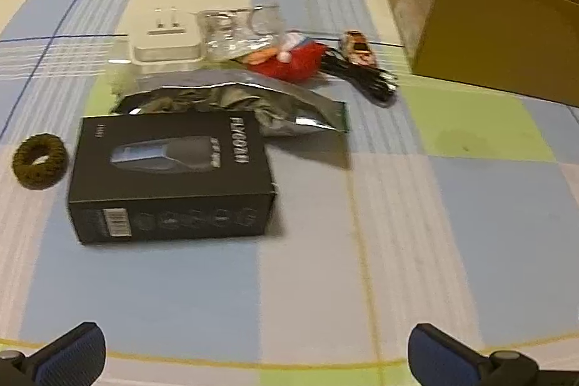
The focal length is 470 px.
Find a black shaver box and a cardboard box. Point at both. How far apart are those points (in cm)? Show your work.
Black shaver box: at (151, 176), depth ≈ 27.7 cm
Cardboard box: at (491, 6), depth ≈ 36.3 cm
Gap across the image ≈ 32.7 cm
Depth gap = 36.3 - 27.7 = 8.6 cm
Distance = √(gap across the image² + depth gap²) = √(32.7² + 8.6²) = 33.8 cm
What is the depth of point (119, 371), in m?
0.248
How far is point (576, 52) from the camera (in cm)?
38.5
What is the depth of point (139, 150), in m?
0.290
